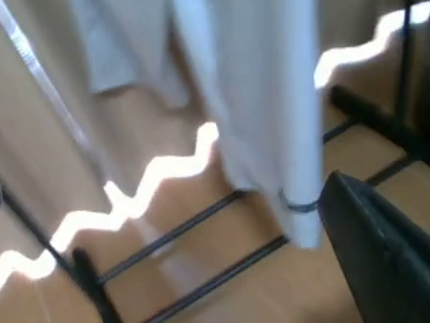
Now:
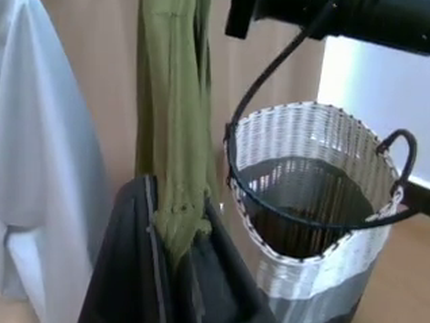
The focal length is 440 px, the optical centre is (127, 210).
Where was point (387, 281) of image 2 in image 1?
out of view
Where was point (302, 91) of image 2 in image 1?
out of view
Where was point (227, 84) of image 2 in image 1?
out of view
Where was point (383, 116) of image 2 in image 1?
out of view
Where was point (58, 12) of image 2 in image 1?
out of view
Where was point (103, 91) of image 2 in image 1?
out of view
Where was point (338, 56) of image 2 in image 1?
out of view
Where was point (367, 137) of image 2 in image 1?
out of view
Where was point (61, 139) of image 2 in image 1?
out of view
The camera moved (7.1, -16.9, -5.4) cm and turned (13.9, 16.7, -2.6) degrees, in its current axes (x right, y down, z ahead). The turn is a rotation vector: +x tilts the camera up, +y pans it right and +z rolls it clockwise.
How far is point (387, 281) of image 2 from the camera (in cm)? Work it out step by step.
Same point in image 1: out of view, so can't triangulate
Depth by eye ~ 117.7 cm
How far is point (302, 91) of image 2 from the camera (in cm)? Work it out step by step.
Same point in image 1: out of view, so can't triangulate
Depth by eye ~ 120.6 cm
